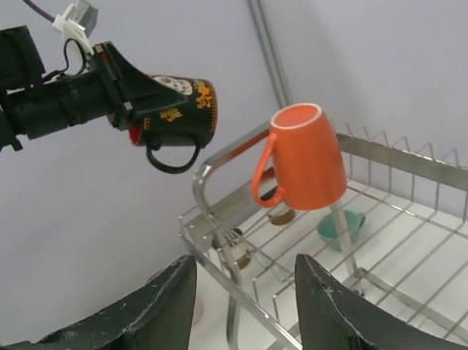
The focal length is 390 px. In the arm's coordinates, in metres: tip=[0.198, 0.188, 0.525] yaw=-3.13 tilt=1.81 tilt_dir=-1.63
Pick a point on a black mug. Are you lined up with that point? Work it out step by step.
Black mug: pixel (185, 124)
Where the gripper would land if lowered vertically: below the image
Gap right in the image ≈ -0.120 m
Gap up in the image ≈ 0.400 m
Image right, in the arm's axes = (cos(yaw), sin(yaw)) = (cos(-3.13), sin(-3.13)) = (-1.000, -0.012)
Image up, in the arm's axes = (-sin(yaw), cos(yaw)) = (0.012, -1.000)
Move = gap right × image right + gap up × image up = -0.120 × (-1.000, -0.012) + 0.400 × (0.012, -1.000) = (0.125, -0.399) m
Target = tip + move = (0.198, 0.188) + (0.125, -0.399) = (0.323, -0.211) m
Distance to move = √(0.125² + (-0.399)²) = 0.418 m
Lined up (within 0.02 m)? 0.418 ≥ 0.02, so no
